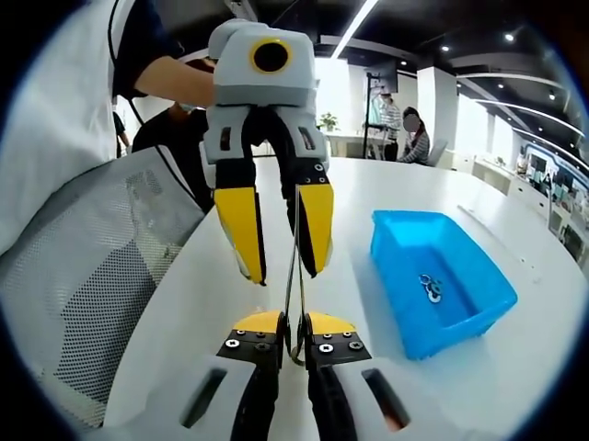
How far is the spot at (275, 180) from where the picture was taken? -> 49.8 cm
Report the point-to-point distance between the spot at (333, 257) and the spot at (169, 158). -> 31.5 cm
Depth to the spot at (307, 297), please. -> 17.8 cm
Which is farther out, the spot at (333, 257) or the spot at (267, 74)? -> the spot at (333, 257)
